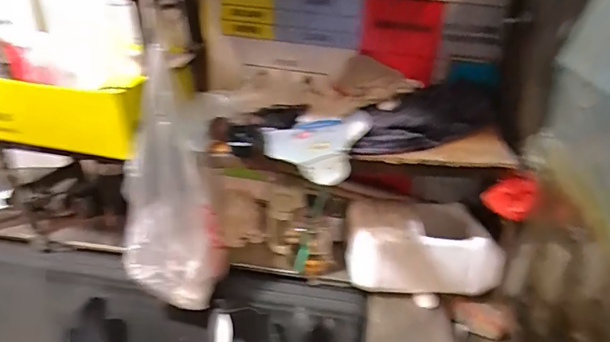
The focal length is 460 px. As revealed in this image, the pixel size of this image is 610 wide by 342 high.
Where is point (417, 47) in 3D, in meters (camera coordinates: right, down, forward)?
(0.223, -0.245, 0.905)

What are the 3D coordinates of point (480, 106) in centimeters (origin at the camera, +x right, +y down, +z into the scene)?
(31.0, -11.3, 80.7)

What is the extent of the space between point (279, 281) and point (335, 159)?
1.103 feet

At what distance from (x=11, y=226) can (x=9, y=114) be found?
36.5 cm

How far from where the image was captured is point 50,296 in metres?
0.920

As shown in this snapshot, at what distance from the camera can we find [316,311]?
84.1 centimetres

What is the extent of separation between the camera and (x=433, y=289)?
2.698 feet

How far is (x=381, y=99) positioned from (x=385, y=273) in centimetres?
31.9

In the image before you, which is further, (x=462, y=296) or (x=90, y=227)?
(x=90, y=227)

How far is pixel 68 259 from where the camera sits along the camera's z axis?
0.983 m

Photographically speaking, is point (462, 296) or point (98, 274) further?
point (98, 274)

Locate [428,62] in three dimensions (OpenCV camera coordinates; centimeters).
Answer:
(24.5, -21.7, 91.3)

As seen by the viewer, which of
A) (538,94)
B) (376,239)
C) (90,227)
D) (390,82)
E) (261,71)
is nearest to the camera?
(538,94)

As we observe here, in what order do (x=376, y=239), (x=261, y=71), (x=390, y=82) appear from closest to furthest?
1. (x=376, y=239)
2. (x=390, y=82)
3. (x=261, y=71)

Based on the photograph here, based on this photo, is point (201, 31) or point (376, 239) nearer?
point (376, 239)

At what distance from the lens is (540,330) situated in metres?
0.675

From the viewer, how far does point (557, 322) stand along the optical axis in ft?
2.040

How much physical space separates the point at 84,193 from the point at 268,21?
58.7 centimetres

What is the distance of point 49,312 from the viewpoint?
2.977 feet

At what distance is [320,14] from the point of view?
0.914m

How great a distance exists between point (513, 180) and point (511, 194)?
0.021 metres

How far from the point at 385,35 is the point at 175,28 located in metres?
0.407

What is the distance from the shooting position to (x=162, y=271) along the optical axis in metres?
0.750
